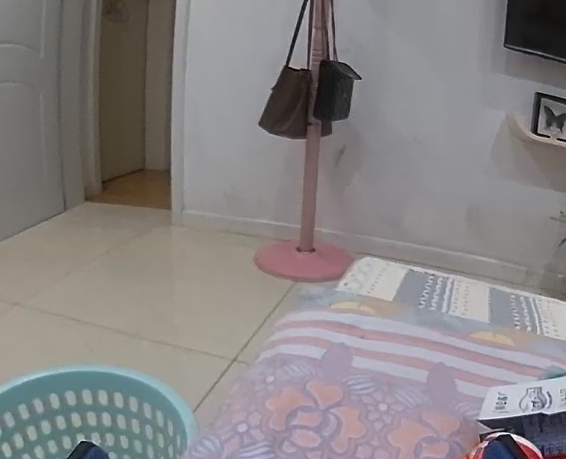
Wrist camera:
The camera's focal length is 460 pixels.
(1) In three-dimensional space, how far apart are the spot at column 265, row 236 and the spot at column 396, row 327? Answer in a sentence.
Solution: The real-world distance between the spot at column 265, row 236 and the spot at column 396, row 327 is approximately 156.0 cm.
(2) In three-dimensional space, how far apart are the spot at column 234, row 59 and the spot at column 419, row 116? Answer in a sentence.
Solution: The real-world distance between the spot at column 234, row 59 and the spot at column 419, row 116 is approximately 78.7 cm.
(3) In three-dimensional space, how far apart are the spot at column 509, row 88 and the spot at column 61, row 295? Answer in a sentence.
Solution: The real-world distance between the spot at column 509, row 88 and the spot at column 61, row 295 is approximately 175.0 cm.
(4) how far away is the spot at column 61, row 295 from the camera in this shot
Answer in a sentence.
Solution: Along the camera's viewing axis, the spot at column 61, row 295 is 140.1 cm out.
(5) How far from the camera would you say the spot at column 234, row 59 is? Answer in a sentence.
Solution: The camera sees the spot at column 234, row 59 at a depth of 185.7 cm.
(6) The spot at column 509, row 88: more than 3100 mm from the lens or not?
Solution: Nope.
